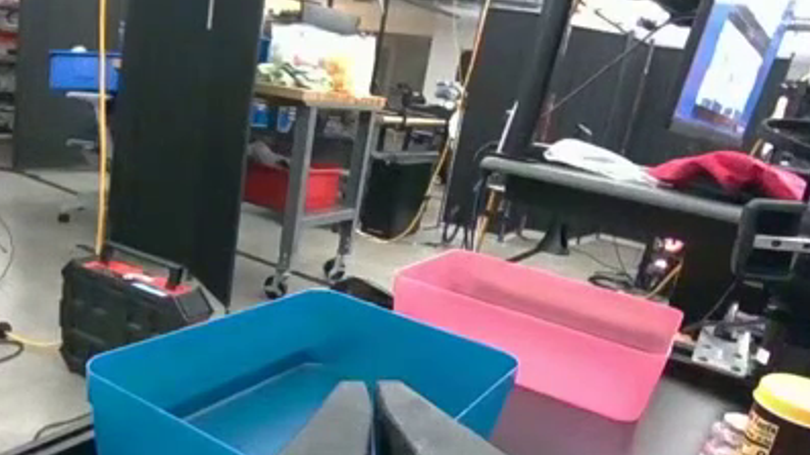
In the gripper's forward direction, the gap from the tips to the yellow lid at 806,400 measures 23.8 cm.
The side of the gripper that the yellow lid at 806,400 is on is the right.
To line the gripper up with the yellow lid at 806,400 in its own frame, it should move 27.4 cm right and 13.2 cm down.
